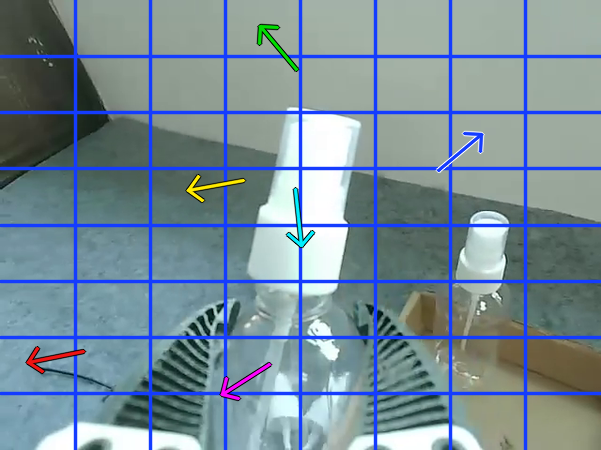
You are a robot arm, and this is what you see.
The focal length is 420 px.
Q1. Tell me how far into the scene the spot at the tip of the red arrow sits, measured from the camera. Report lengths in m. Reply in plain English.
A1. It's about 0.35 meters away.

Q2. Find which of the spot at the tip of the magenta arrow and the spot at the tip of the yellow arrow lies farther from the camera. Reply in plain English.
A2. I think the spot at the tip of the yellow arrow.

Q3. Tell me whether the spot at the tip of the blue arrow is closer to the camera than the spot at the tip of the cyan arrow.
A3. No

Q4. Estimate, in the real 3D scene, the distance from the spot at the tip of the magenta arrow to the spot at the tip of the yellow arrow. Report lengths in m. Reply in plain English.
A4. Just about 0.42 meters.

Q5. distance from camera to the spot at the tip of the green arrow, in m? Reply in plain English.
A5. I'd say 0.41 meters.

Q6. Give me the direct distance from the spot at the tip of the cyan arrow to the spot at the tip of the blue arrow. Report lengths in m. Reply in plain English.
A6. That's roughly 0.32 meters.

